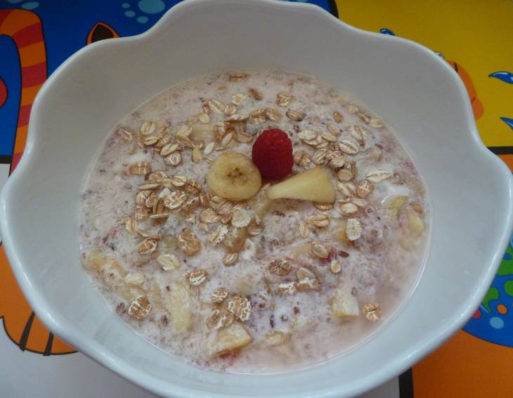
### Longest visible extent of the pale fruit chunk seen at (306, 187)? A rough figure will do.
3 cm.

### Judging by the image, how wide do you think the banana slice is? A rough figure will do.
2 cm.

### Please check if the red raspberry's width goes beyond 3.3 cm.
No.

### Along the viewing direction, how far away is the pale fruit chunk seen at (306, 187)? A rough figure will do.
29 cm.

